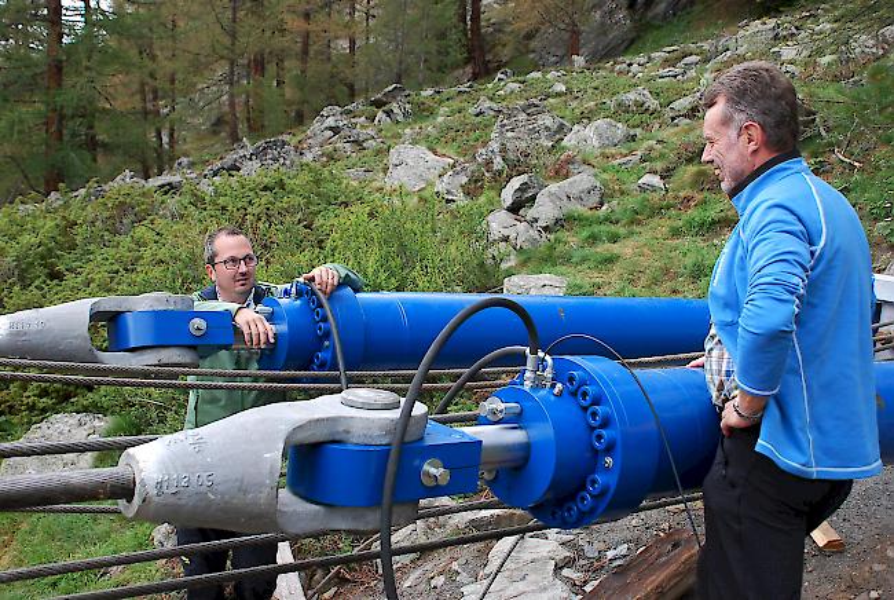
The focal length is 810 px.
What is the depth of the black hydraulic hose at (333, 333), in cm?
231.8
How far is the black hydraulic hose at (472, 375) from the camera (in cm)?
167.6
